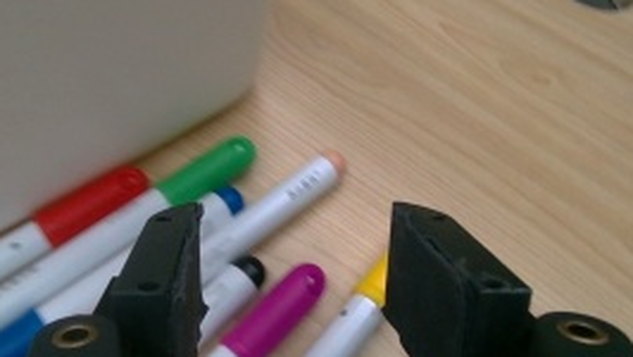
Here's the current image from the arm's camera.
The distance from the camera to the surface at 5,24 comes out to 0.128 m.
The real-world distance between the surface at 36,239 and the surface at 543,143 is approximately 0.233 m.
The surface at 586,193 and the surface at 484,132 are 0.053 m apart.
The surface at 367,5 and the surface at 5,24 are 0.214 m apart.
